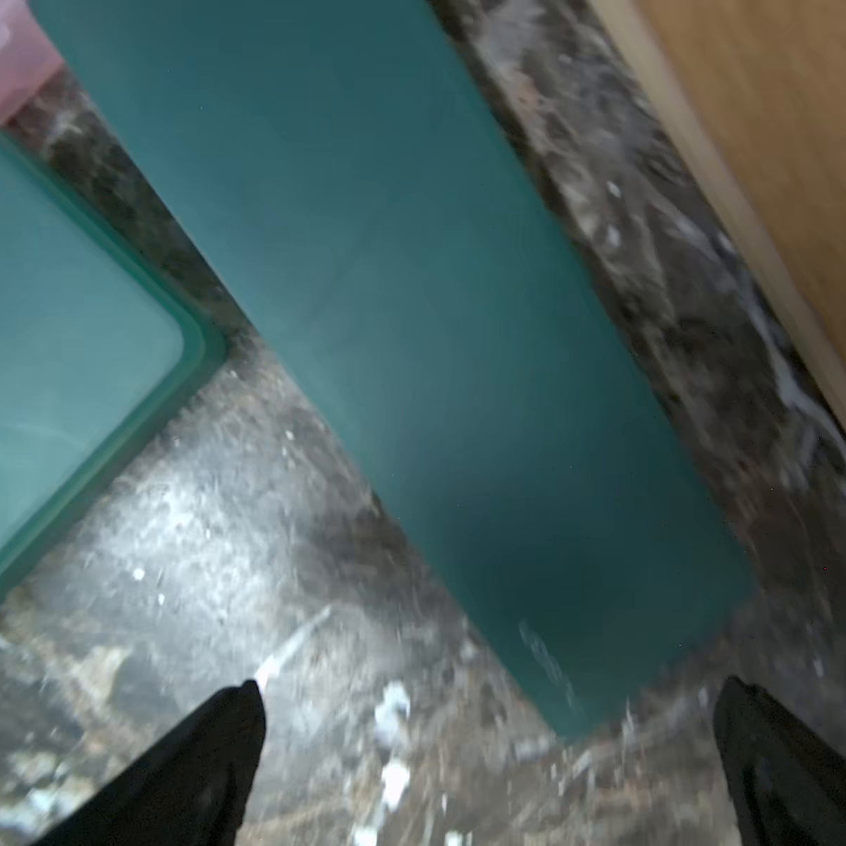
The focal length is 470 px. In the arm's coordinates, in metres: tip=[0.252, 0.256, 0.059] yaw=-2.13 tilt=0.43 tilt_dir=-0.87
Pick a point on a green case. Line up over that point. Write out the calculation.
Green case: pixel (8, 350)
Where the gripper would land: (462, 598)
Error right in the image ≈ -0.101 m
Error up in the image ≈ 0.064 m
Image right, in the arm's axes = (cos(yaw), sin(yaw)) = (cos(-2.13), sin(-2.13)) = (-0.531, -0.848)
Image up, in the arm's axes = (-sin(yaw), cos(yaw)) = (0.848, -0.531)
Move = error right × image right + error up × image up = -0.101 × (-0.531, -0.848) + 0.064 × (0.848, -0.531) = (0.108, 0.052) m
Goal = tip + move = (0.252, 0.256) + (0.108, 0.052) = (0.360, 0.308) m
Length of the move = √(0.108² + 0.052²) = 0.120 m
Lined up to begin with (within 0.02 m)? 0.120 ≥ 0.02, so no
